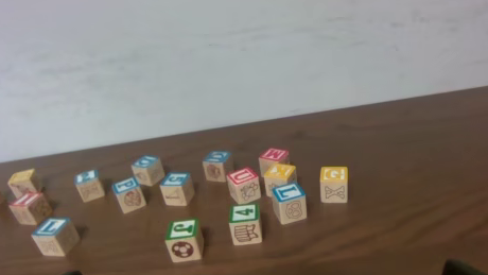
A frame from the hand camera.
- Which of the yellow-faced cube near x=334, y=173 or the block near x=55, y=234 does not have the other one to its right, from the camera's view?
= the yellow-faced cube
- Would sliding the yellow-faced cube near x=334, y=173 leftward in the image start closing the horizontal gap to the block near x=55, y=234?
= yes
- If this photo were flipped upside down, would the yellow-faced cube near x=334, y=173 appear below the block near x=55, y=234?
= yes
